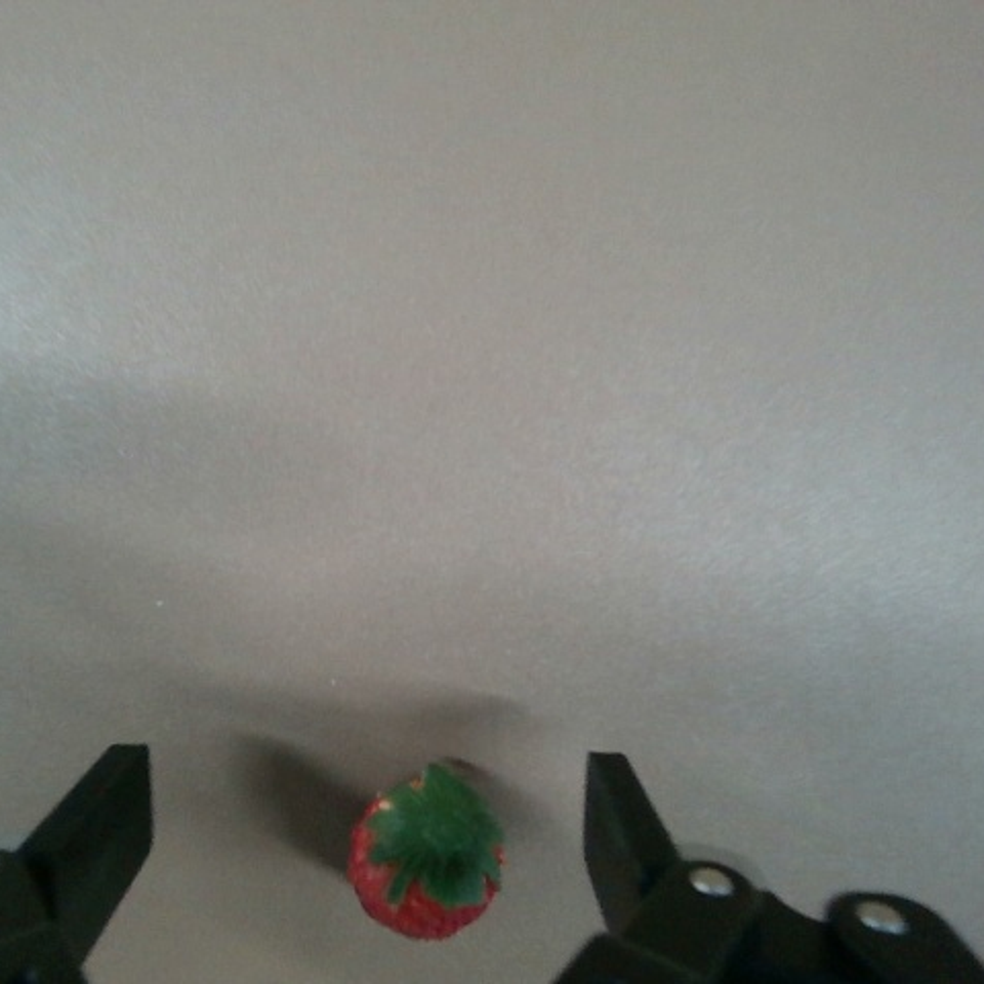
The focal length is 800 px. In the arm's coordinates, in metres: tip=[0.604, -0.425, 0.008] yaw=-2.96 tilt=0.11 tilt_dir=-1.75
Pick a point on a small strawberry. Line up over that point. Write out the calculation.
Small strawberry: pixel (427, 841)
Spot straight below the gripper: (368, 800)
Offset right in the picture ≈ 0.012 m
Offset up in the picture ≈ -0.003 m
Picture right, in the arm's axes = (cos(yaw), sin(yaw)) = (cos(-2.96), sin(-2.96)) = (-0.984, -0.181)
Picture up, in the arm's axes = (-sin(yaw), cos(yaw)) = (0.181, -0.984)
Move = offset right × picture right + offset up × picture up = 0.012 × (-0.984, -0.181) + (-0.003) × (0.181, -0.984) = (-0.012, 0.001) m
Target = tip + move = (0.604, -0.425) + (-0.012, 0.001) = (0.592, -0.424) m
Distance to move = √((-0.012)² + 0.001²) = 0.012 m
Lined up already (within 0.02 m)? 0.012 < 0.02, so yes
